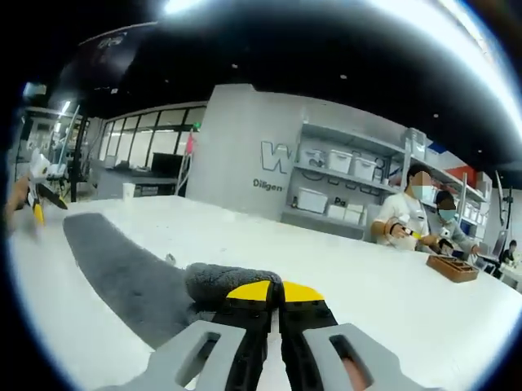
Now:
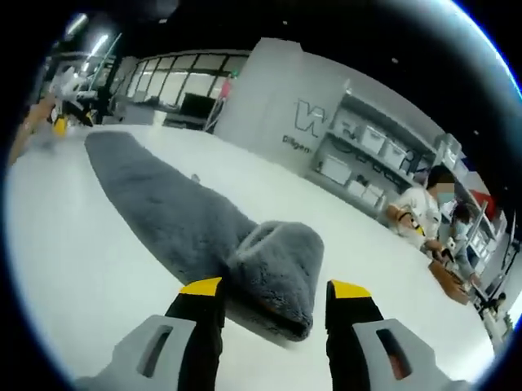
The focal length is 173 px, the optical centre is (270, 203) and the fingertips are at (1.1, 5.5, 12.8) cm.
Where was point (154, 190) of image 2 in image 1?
[134, 281]
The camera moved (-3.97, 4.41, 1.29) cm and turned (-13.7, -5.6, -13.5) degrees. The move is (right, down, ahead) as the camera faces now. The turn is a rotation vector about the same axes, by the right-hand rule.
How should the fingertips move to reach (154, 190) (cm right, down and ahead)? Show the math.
Match in image 1: (134, 281)
Lens distortion: too large to triangulate
Estimated depth: about 21.8 cm
Right of the camera: about -17.4 cm
Down from the camera: about -2.0 cm
From the fingertips = (right, down, depth) - fingertips = (-17.4, -2.0, 21.8) - (1.1, 5.5, 12.8) = (-18.5, -7.5, 9.0) cm
Would the fingertips close on that exact spot? no
